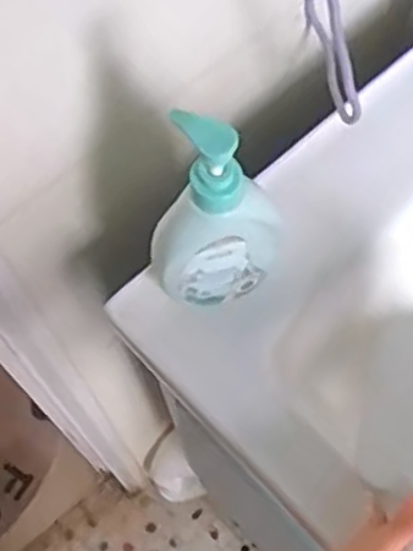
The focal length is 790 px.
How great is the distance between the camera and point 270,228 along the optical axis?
51.5 centimetres

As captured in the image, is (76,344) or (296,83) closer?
(296,83)

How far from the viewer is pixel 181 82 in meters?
0.60

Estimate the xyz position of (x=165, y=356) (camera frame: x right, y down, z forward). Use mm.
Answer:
(-30, 61, 592)

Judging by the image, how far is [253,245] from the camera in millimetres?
526

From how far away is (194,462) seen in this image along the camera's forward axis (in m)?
1.34

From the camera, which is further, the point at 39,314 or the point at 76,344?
the point at 76,344

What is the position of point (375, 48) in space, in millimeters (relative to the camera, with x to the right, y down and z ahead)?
(165, -219, 770)

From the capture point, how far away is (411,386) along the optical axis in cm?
50.5

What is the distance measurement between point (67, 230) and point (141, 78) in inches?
5.40

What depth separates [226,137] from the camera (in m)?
0.42

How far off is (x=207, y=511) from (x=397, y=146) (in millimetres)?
850

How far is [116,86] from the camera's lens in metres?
0.56

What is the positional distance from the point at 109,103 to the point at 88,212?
0.341ft

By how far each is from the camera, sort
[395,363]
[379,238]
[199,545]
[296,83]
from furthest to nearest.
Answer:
[199,545] > [296,83] > [379,238] > [395,363]

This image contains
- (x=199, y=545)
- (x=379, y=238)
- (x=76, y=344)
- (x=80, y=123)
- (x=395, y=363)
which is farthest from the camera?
(x=199, y=545)

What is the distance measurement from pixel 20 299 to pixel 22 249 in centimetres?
5.0

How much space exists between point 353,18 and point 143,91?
0.24 metres

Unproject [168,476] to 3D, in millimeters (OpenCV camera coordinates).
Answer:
(-60, 316, 1225)

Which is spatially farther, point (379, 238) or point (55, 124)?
point (379, 238)

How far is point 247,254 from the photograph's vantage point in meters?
0.53

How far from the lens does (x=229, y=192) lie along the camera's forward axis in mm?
459

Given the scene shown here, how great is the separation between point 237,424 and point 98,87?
0.866 feet
